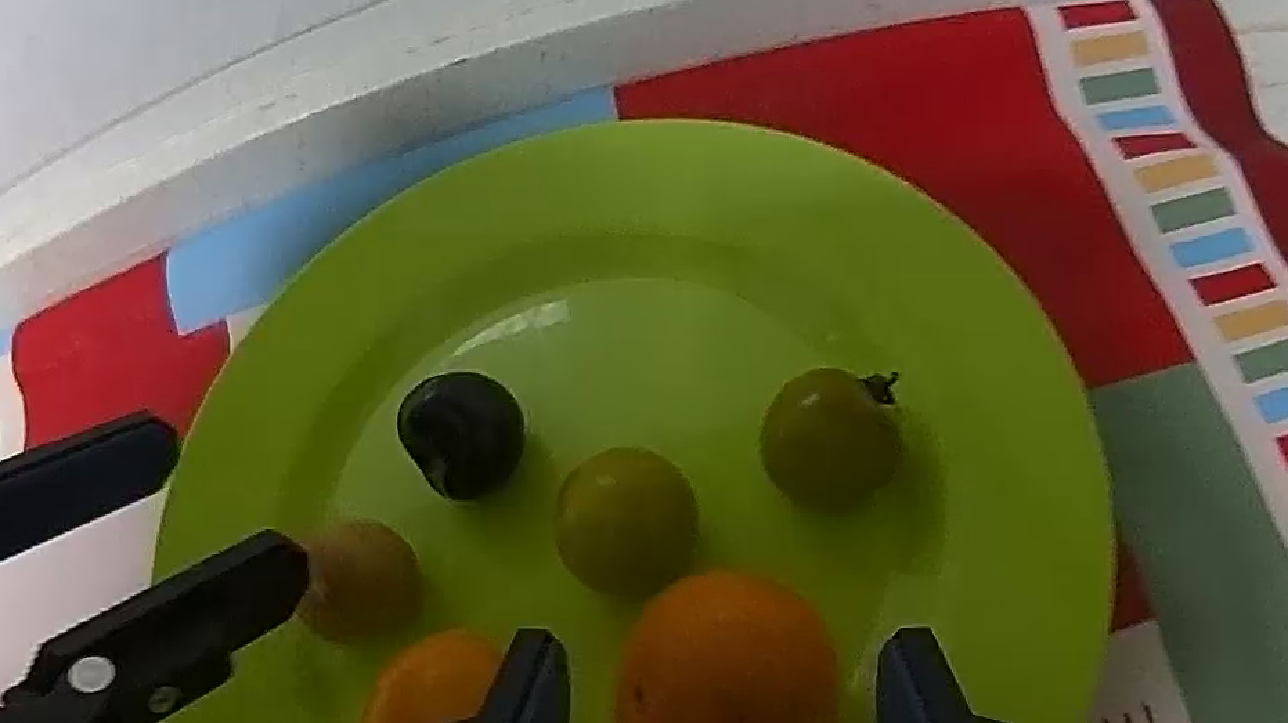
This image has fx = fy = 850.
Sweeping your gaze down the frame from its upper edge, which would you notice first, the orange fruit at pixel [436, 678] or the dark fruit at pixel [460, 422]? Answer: the dark fruit
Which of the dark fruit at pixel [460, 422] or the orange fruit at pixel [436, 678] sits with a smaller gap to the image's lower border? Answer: the orange fruit
